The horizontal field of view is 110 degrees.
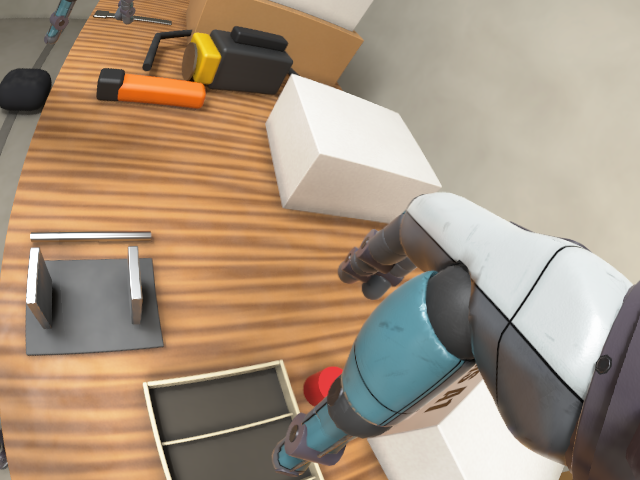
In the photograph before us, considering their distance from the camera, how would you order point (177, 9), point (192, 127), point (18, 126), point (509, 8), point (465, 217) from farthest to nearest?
point (18, 126) > point (177, 9) > point (509, 8) > point (192, 127) > point (465, 217)

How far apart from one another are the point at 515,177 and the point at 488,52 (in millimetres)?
475

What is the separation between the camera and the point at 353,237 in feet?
2.389

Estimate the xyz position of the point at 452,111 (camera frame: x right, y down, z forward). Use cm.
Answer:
(49.8, -48.3, 112.0)

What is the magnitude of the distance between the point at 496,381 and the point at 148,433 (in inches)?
16.72

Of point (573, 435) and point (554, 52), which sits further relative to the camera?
point (554, 52)

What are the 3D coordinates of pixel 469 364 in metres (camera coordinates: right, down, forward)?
(0.046, 0.038, 0.090)

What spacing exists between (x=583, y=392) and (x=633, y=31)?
46.24 inches

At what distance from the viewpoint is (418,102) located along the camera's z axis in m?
1.251

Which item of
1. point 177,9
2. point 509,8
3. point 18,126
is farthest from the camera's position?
point 18,126

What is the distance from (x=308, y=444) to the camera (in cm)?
13.0

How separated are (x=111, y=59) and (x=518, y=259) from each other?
38.36 inches

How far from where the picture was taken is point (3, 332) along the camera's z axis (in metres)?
0.287

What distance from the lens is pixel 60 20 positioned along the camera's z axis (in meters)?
0.278

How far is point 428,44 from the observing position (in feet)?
3.860

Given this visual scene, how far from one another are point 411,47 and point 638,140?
998 mm

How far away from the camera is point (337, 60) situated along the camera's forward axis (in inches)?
41.46

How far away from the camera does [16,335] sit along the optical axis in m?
0.297

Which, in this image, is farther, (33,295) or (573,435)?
(33,295)

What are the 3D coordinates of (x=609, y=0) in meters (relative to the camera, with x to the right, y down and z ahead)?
(0.895, -0.740, 0.548)

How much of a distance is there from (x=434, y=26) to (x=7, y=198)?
2.059 m

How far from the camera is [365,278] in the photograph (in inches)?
9.16

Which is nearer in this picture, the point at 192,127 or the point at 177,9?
the point at 192,127
